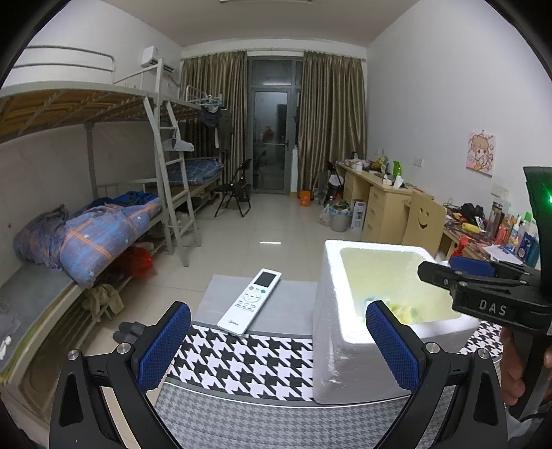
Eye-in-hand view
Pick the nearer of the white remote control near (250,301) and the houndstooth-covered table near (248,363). The houndstooth-covered table
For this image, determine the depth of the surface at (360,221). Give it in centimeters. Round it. 249 centimeters
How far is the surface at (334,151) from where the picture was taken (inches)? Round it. 133 inches
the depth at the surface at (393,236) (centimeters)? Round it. 173 centimeters
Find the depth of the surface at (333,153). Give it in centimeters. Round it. 339 centimeters
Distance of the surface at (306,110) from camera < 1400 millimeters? No
